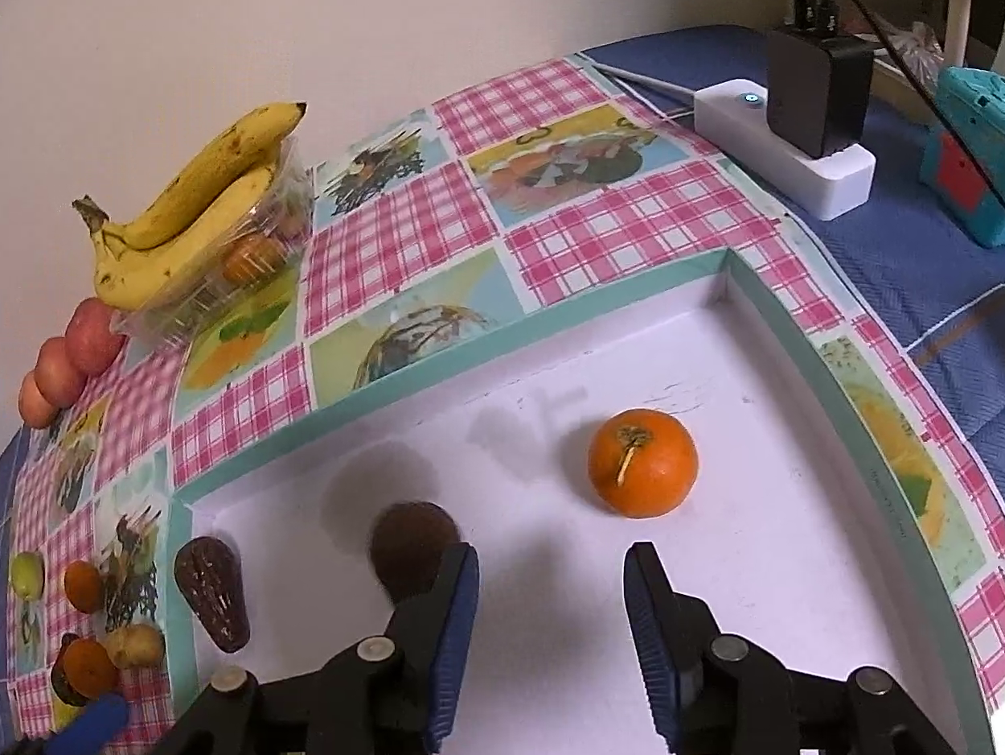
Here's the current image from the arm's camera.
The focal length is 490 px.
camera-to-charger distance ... 7.7 inches
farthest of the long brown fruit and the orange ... The long brown fruit
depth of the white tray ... 7.9 inches
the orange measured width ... 1.5 inches
